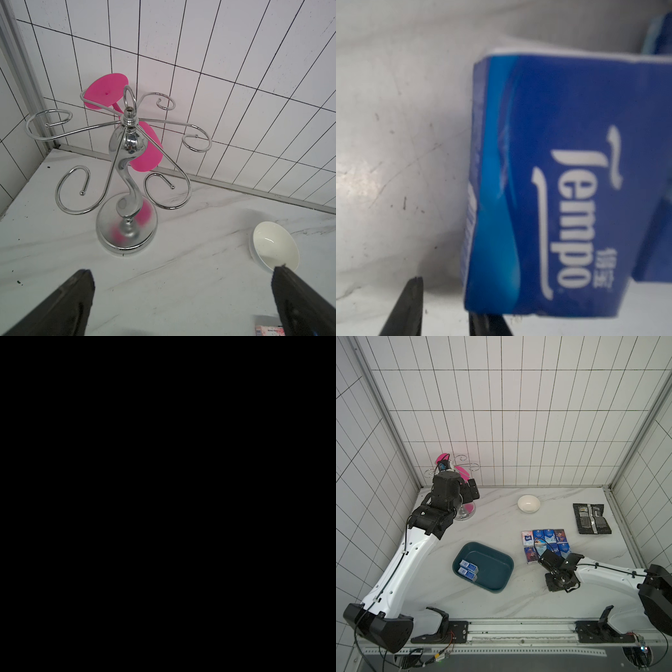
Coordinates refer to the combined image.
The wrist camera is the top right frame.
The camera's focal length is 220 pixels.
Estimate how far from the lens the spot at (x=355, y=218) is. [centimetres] 8cm
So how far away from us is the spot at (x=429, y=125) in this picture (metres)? 0.07m
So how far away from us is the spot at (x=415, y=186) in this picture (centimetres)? 8cm
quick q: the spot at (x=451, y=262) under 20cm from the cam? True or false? True
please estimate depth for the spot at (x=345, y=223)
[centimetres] 8cm
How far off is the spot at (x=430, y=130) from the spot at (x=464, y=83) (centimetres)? 2cm
